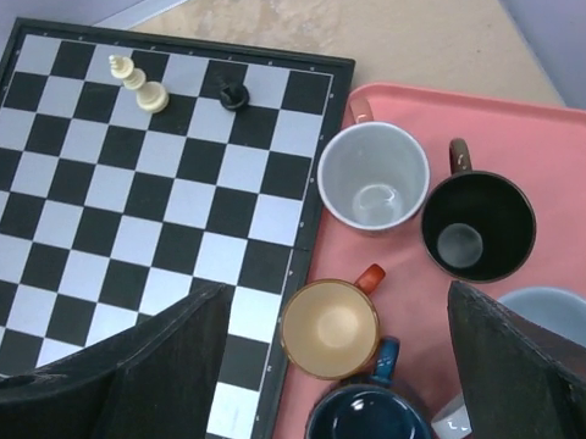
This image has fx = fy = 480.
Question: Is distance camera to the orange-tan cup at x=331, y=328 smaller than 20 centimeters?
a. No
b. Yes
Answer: a

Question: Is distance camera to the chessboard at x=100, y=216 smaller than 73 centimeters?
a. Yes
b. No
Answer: a

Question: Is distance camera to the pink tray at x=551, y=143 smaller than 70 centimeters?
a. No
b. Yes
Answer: b

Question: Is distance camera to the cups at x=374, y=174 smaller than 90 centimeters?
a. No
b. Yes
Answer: b

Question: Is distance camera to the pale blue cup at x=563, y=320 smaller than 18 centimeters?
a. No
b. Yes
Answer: a

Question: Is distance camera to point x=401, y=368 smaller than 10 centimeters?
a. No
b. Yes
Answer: a

